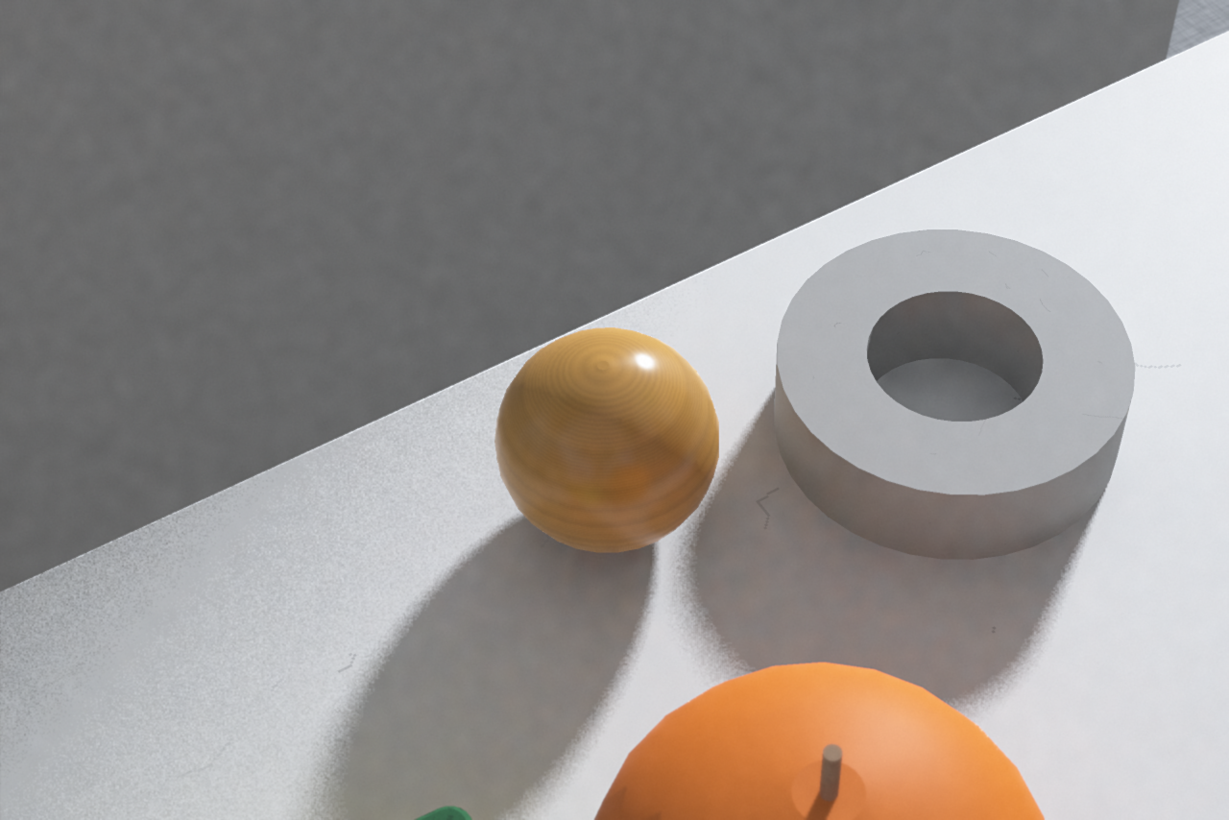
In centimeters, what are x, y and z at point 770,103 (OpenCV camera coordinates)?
(6.7, -13.2, 87.5)

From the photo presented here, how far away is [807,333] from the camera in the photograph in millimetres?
376

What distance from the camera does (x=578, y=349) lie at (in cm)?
34.9

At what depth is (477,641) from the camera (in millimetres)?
357

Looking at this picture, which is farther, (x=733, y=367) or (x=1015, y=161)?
(x=1015, y=161)

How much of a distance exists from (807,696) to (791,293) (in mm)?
145

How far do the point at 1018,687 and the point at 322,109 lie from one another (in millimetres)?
461

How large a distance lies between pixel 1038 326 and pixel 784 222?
22.29 inches

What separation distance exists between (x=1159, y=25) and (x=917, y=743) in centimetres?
78.7

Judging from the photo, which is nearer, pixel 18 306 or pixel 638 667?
pixel 638 667

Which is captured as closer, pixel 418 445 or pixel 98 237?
pixel 418 445

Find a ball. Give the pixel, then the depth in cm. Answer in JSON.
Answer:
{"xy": [607, 440], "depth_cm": 34.0}

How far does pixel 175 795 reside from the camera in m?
0.339

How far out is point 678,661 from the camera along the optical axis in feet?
1.158

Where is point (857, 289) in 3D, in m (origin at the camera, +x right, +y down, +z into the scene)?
(0.046, -0.023, 0.383)

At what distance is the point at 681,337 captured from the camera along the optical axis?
0.402 meters

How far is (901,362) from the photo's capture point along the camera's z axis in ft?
1.294

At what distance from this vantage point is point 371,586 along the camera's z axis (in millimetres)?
365
